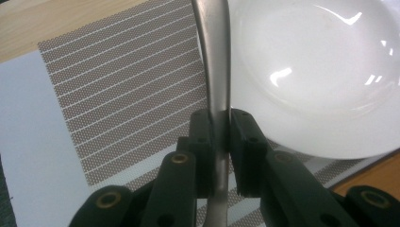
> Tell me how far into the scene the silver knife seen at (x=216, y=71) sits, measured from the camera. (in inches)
3.7 inches
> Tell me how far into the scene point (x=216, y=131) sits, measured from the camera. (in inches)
3.6 inches
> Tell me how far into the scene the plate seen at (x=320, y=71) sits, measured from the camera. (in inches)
7.6 inches
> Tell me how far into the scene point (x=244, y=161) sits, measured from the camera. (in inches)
2.9 inches
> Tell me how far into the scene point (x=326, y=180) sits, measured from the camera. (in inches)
6.9 inches
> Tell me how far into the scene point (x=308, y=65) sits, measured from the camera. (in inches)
7.7 inches
